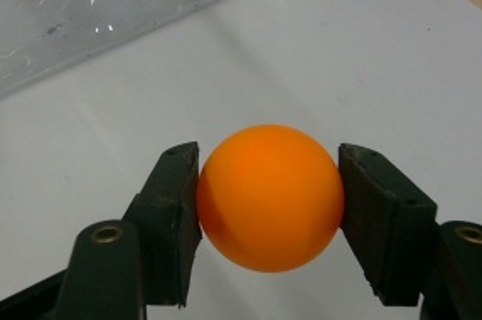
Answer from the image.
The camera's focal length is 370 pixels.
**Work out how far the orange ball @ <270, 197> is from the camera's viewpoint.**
7.7 cm

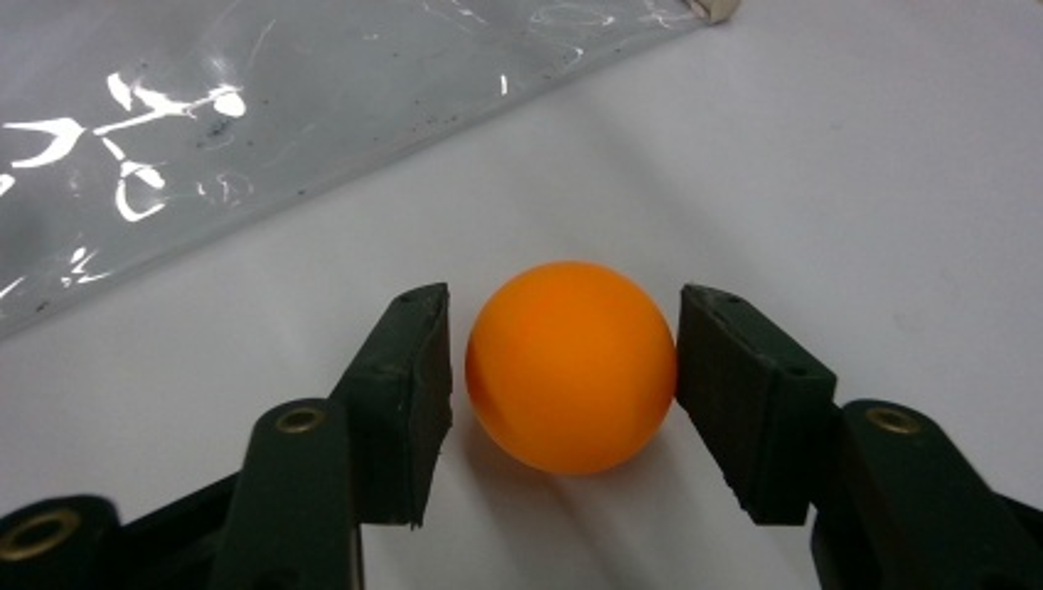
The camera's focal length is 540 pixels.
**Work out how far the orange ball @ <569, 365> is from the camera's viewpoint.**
7.9 cm

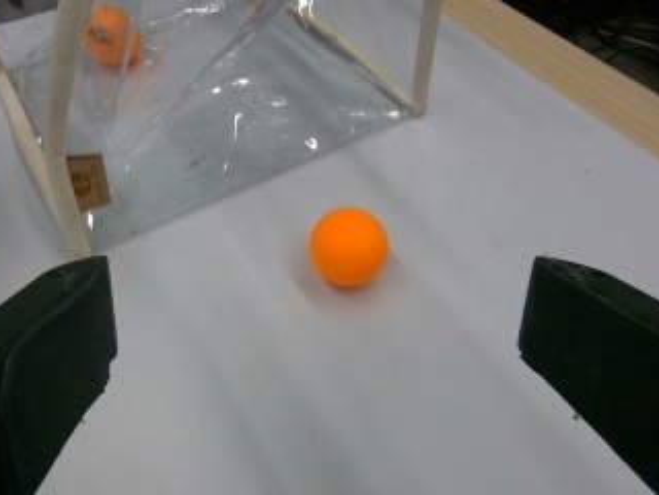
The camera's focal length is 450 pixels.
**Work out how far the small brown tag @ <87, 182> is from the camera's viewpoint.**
23.0 cm

